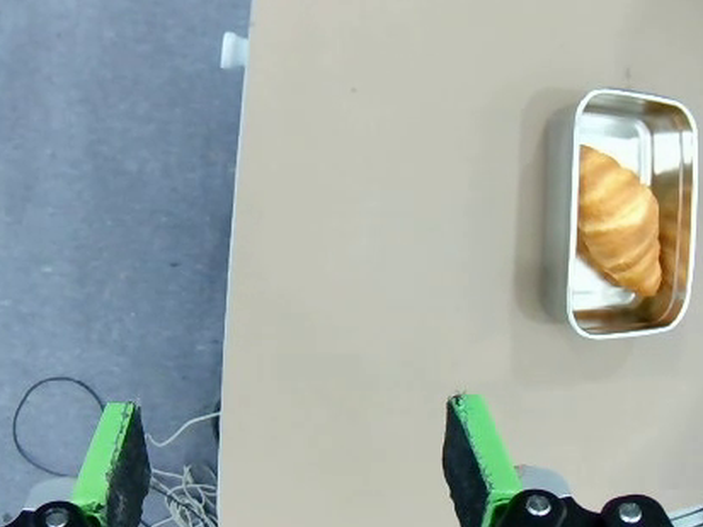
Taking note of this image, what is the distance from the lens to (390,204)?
0.44 m

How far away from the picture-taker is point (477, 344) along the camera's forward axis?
475 mm

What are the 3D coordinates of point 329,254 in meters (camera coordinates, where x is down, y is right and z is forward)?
(-0.007, -0.016, 0.437)

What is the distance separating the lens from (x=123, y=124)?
124.2cm

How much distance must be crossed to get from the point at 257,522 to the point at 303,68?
342 mm

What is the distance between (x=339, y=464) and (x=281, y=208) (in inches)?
7.90

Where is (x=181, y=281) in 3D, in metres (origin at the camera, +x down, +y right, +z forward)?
(0.040, -0.372, 1.315)

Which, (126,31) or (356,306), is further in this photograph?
(126,31)

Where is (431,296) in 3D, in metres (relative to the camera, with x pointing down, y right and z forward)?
(0.025, 0.060, 0.460)

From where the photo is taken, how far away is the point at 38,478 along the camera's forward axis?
1.28 m

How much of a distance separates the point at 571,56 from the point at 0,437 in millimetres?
1397

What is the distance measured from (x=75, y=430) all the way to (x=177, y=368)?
0.29 metres

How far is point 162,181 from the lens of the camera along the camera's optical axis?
1.28 m

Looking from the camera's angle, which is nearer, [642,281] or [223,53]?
[642,281]

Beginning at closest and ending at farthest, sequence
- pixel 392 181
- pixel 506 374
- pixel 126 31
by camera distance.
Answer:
pixel 392 181, pixel 506 374, pixel 126 31

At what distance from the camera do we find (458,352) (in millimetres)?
472

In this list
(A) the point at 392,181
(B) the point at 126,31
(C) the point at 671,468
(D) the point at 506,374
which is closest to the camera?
(A) the point at 392,181

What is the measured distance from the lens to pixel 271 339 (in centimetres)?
43.4

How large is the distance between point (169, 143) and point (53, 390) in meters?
0.62

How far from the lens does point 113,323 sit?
1288 millimetres

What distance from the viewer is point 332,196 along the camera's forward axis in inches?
17.02

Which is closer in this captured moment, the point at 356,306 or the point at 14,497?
the point at 356,306

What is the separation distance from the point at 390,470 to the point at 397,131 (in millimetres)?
261
